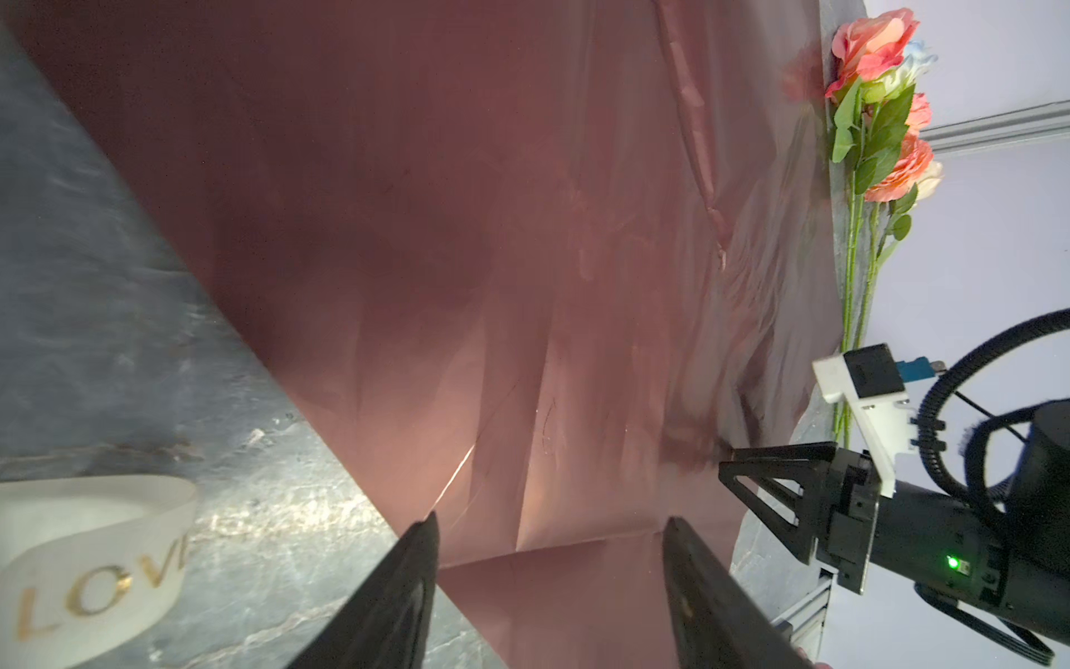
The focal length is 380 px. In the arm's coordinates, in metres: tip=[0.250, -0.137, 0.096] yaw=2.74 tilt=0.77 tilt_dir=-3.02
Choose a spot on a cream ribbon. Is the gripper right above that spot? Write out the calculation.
Cream ribbon: at (95, 535)
Spot straight below the gripper: (409, 441)
Gap right in the picture: about -0.082 m
Gap up in the picture: about 0.007 m, after correcting for the viewing angle (in raw pixels, the point is below the landing spot)
Picture right, in the arm's axes = (cos(yaw), sin(yaw)) = (cos(2.74), sin(2.74)) = (-0.920, 0.391)
Picture up, in the arm's axes = (-sin(yaw), cos(yaw)) = (-0.391, -0.920)
Move = gap right * picture right + gap up * picture up = -0.082 * (-0.920, 0.391) + 0.007 * (-0.391, -0.920) = (0.073, -0.039) m
New position = tip + move = (0.250, -0.137) + (0.073, -0.039) = (0.323, -0.176) m
Distance to move = sqrt(0.073^2 + (-0.039)^2) = 0.083 m
Lined up (within 0.02 m)? 0.083 >= 0.02, so no
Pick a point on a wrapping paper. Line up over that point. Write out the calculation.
Wrapping paper: at (496, 212)
Spot straight below the gripper: (409, 441)
Gap right in the picture: about 0.042 m
Gap up in the picture: about 0.092 m
Picture right, in the arm's axes = (cos(yaw), sin(yaw)) = (cos(2.74), sin(2.74)) = (-0.920, 0.391)
Picture up, in the arm's axes = (-sin(yaw), cos(yaw)) = (-0.391, -0.920)
Move = gap right * picture right + gap up * picture up = 0.042 * (-0.920, 0.391) + 0.092 * (-0.391, -0.920) = (-0.075, -0.068) m
New position = tip + move = (0.250, -0.137) + (-0.075, -0.068) = (0.175, -0.205) m
Distance to move = sqrt((-0.075)^2 + (-0.068)^2) = 0.101 m
Lined up already (within 0.02 m)? 0.101 >= 0.02, so no
